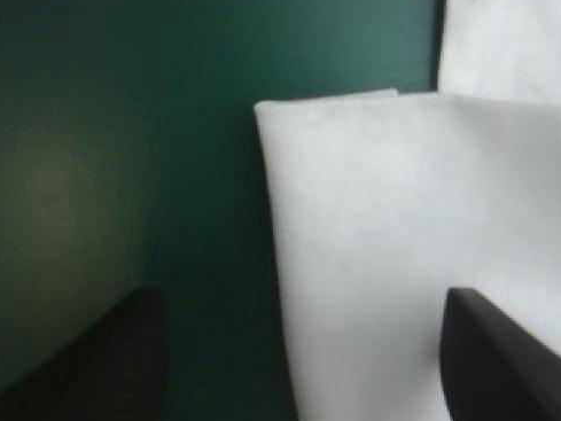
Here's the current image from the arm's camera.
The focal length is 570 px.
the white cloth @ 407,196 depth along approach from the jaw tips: 2.8 cm
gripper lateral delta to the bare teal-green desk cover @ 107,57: 4.9 cm left
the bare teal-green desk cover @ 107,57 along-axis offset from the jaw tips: 4.0 cm
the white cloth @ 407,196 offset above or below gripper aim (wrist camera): 1.9 cm up
